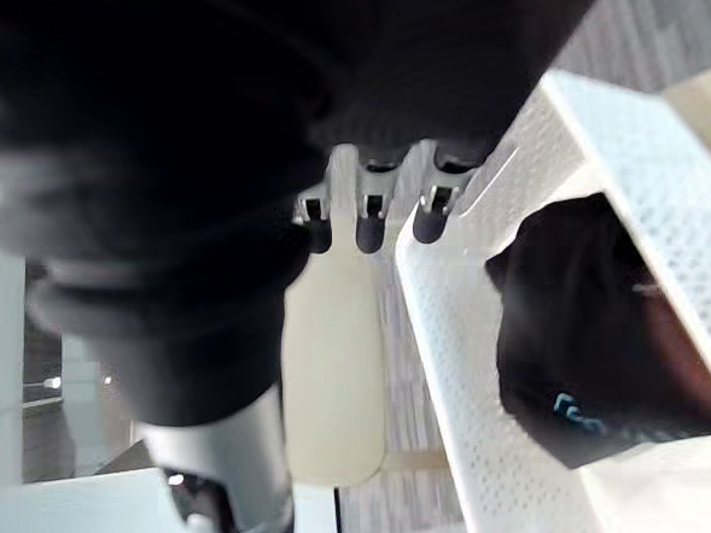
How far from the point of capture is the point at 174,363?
5.4 cm

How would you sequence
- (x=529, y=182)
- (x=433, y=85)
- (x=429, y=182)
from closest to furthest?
1. (x=433, y=85)
2. (x=429, y=182)
3. (x=529, y=182)

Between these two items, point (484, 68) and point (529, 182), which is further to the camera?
point (529, 182)

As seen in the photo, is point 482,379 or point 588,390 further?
point 482,379

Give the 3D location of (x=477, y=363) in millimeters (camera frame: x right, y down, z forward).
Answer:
(139, 111, 416)

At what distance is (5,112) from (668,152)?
0.315m

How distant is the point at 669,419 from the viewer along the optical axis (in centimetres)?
23.8

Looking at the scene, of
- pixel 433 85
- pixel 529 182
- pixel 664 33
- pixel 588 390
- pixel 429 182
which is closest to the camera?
pixel 433 85

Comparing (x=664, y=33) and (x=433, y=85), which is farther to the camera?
(x=664, y=33)

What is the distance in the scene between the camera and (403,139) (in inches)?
2.90

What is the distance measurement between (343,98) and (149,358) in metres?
0.050

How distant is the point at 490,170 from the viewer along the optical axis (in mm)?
366

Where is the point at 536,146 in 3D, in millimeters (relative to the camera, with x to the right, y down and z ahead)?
(162, -107, 338)

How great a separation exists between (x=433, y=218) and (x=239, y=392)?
0.119 metres

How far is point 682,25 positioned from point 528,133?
49.7 centimetres

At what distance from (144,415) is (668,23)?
85.4 cm

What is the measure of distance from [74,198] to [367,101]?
0.044 meters

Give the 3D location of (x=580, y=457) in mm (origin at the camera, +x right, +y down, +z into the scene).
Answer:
(191, 163, 310)

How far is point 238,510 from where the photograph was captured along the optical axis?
0.066 metres

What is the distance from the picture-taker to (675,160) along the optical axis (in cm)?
23.7

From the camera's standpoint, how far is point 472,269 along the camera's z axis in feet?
1.504

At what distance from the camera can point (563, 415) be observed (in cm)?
31.5

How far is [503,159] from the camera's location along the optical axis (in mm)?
354
